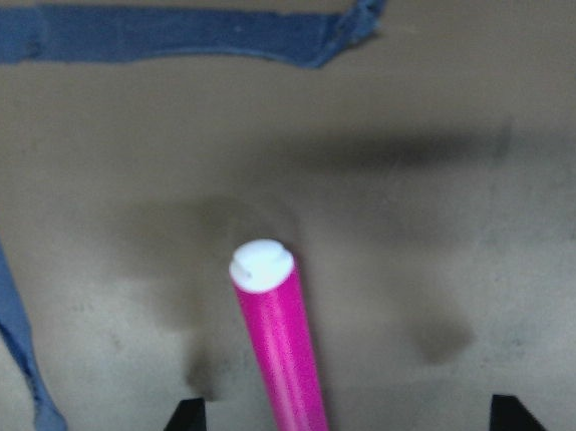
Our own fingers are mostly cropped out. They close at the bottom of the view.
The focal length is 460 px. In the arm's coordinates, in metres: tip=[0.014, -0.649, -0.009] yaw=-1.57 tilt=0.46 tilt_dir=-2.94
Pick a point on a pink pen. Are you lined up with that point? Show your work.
Pink pen: pixel (280, 361)
Going straight down, the gripper lands at: (346, 412)
Gap right in the picture ≈ -0.022 m
Gap up in the picture ≈ 0.045 m
Picture right, in the arm's axes = (cos(yaw), sin(yaw)) = (cos(-1.57), sin(-1.57)) = (0.001, -1.000)
Picture up, in the arm's axes = (-sin(yaw), cos(yaw)) = (1.000, 0.001)
Move = gap right · picture right + gap up · picture up = -0.022 · (0.001, -1.000) + 0.045 · (1.000, 0.001) = (0.045, 0.022) m
Target = tip + move = (0.014, -0.649) + (0.045, 0.022) = (0.059, -0.627) m
Distance to move = √(0.045² + 0.022²) = 0.050 m
Lined up (within 0.02 m)? 0.050 ≥ 0.02, so no
